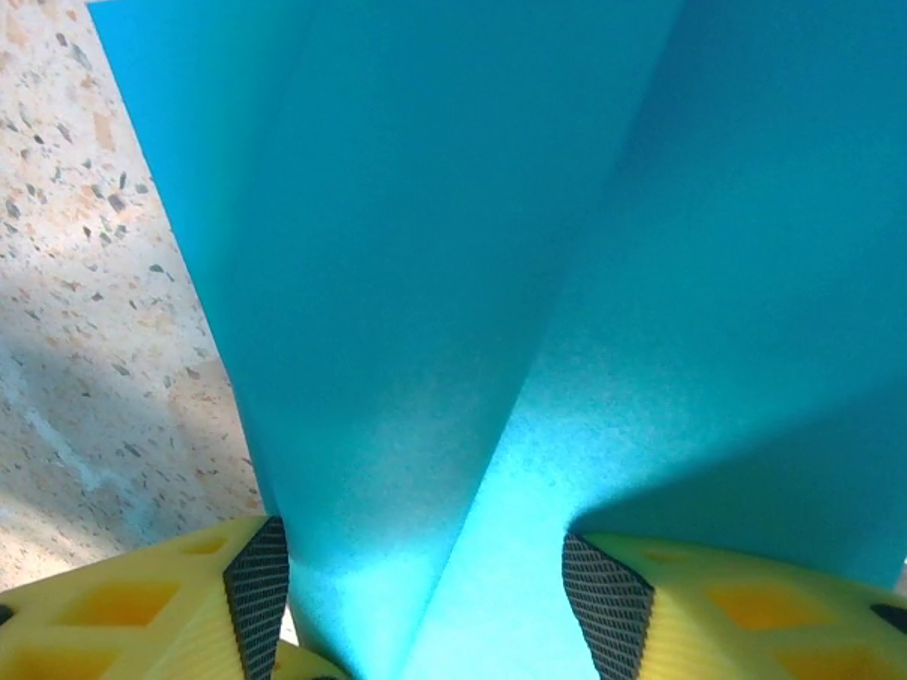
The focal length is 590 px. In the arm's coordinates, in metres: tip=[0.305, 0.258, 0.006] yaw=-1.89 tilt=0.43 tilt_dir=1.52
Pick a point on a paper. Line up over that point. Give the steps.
Paper: at (565, 218)
Going straight down, the gripper lands at: (443, 531)
Error right in the picture ~ 0.013 m
Error up in the picture ~ 0.056 m
Picture right, in the arm's axes = (cos(yaw), sin(yaw)) = (cos(-1.89), sin(-1.89)) = (-0.314, -0.949)
Picture up, in the arm's axes = (-sin(yaw), cos(yaw)) = (0.949, -0.314)
Move = error right * picture right + error up * picture up = 0.013 * (-0.314, -0.949) + 0.056 * (0.949, -0.314) = (0.049, -0.030) m
New position = tip + move = (0.305, 0.258) + (0.049, -0.030) = (0.354, 0.228) m
Length of the move = sqrt(0.049**2 + (-0.030)**2) = 0.057 m
Lined up before the move (within 0.02 m)? 0.057 >= 0.02, so no
